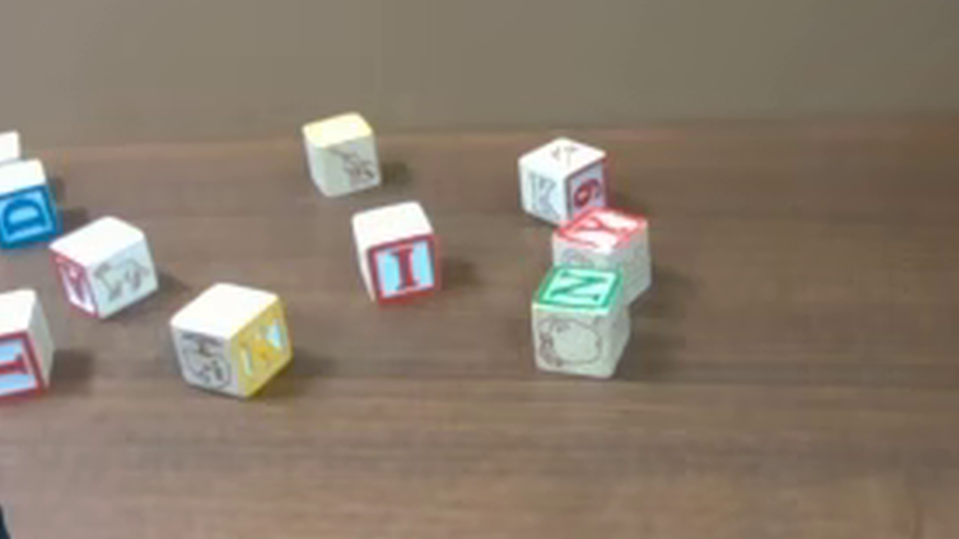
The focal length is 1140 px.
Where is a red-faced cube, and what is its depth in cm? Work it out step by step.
Pixel: (400, 257)
Edge pixels: (388, 209), (408, 298)
Apparent span = √((408 - 388)² + (298 - 209)²) = 91 px
Real span ≈ 3.9 cm
Distance = focal length · real span / apparent span = 1140 · 3.9 / 91 = 48.9 cm
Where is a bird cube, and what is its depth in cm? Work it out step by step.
Pixel: (229, 327)
Edge pixels: (173, 341), (288, 341)
Apparent span = 288 - 173 = 115 px
Real span ≈ 4.3 cm
Distance = focal length · real span / apparent span = 1140 · 4.3 / 115 = 42.6 cm
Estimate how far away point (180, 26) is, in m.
0.632
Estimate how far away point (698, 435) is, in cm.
39.0
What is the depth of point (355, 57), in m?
0.632
